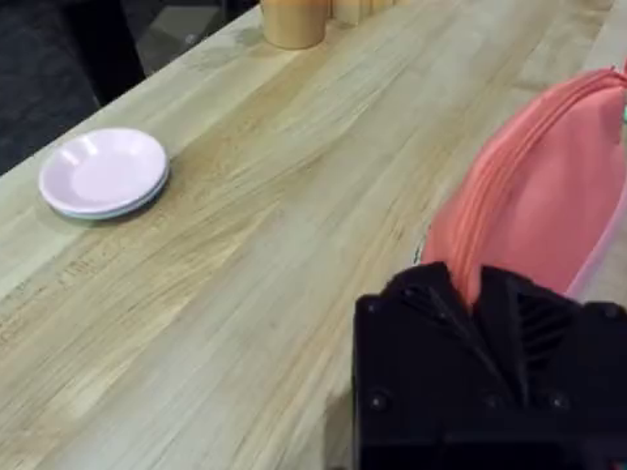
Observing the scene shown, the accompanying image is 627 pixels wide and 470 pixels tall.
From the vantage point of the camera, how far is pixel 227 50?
443 millimetres

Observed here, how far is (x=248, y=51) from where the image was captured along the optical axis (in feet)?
1.453

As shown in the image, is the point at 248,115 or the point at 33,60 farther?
the point at 33,60

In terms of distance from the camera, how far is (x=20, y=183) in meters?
0.341

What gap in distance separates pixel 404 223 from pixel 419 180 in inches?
1.69

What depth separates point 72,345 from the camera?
0.264 metres

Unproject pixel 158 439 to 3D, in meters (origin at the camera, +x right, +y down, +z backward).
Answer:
(-0.074, 0.098, -0.232)

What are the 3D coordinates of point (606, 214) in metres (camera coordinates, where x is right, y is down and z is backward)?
(0.156, -0.011, -0.244)

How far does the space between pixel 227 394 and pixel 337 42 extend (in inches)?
13.47

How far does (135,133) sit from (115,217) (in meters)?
0.065

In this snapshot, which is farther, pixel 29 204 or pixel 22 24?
pixel 22 24

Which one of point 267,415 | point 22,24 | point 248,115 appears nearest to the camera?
point 267,415

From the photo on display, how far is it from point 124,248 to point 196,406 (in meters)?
0.116

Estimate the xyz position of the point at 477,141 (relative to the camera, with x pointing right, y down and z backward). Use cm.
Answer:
(12.7, -7.2, -36.1)

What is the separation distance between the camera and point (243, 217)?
0.317 m

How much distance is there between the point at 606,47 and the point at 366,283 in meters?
0.363

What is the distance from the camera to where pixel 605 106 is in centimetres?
24.0

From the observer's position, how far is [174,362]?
256mm

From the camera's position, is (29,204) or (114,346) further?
(29,204)

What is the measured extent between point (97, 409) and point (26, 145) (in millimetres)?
1715

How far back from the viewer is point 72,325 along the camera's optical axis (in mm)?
271

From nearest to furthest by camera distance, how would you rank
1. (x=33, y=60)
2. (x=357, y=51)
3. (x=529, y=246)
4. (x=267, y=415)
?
(x=529, y=246)
(x=267, y=415)
(x=357, y=51)
(x=33, y=60)

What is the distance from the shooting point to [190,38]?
1.931 meters
